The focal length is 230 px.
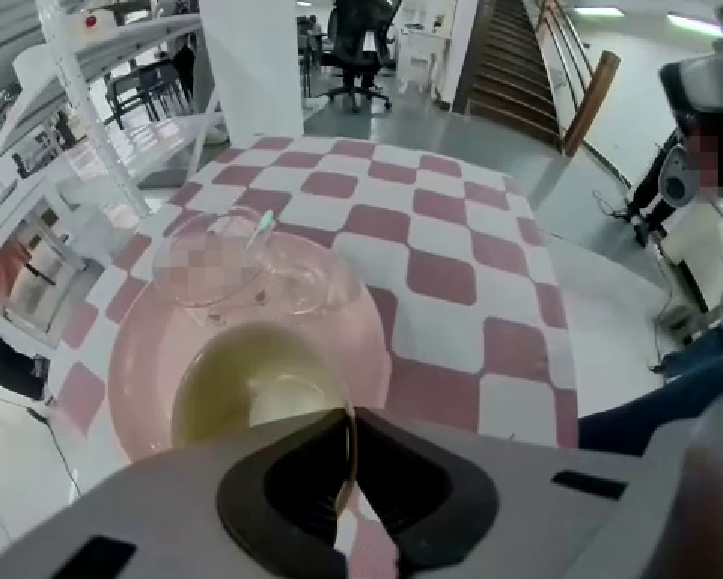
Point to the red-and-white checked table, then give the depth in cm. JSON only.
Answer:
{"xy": [469, 219], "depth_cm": 32.1}

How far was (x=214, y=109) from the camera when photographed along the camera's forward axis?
61.6 centimetres

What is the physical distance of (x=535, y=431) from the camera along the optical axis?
0.547 ft

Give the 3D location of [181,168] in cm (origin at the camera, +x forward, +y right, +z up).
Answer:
(103.9, -105.9, 74.4)

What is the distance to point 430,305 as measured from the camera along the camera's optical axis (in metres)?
0.233

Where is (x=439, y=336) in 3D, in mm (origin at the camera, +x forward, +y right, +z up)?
(214, 76, -46)

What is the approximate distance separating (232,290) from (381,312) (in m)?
0.153

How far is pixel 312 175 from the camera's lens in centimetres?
35.3

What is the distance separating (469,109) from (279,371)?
2881 mm

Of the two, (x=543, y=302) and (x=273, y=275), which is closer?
(x=273, y=275)

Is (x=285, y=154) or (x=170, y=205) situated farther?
(x=285, y=154)

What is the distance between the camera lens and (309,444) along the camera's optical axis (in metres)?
0.072

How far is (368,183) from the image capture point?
0.350 m

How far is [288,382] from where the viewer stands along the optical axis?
5.30 inches

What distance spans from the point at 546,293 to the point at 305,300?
0.300 meters

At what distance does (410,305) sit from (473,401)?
0.362 ft

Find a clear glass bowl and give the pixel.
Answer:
(250, 269)

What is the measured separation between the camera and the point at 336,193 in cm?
32.7

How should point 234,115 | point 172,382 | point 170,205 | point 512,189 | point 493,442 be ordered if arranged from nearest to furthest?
point 493,442
point 172,382
point 170,205
point 512,189
point 234,115

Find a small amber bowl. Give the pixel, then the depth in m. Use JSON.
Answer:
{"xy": [250, 385], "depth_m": 0.132}

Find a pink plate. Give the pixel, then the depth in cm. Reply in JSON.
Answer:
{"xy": [139, 370], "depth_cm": 14.8}
